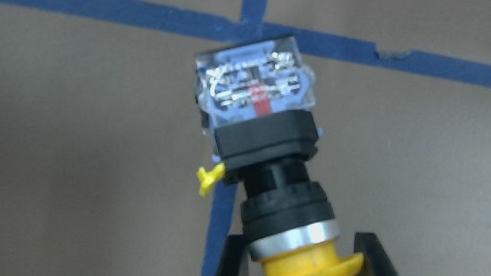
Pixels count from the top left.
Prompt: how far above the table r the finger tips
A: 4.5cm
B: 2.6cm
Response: A: 4.5cm

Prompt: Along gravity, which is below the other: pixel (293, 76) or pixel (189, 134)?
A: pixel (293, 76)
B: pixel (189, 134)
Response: B: pixel (189, 134)

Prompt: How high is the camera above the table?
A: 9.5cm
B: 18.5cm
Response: B: 18.5cm

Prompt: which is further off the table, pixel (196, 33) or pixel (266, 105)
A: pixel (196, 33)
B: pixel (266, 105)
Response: B: pixel (266, 105)

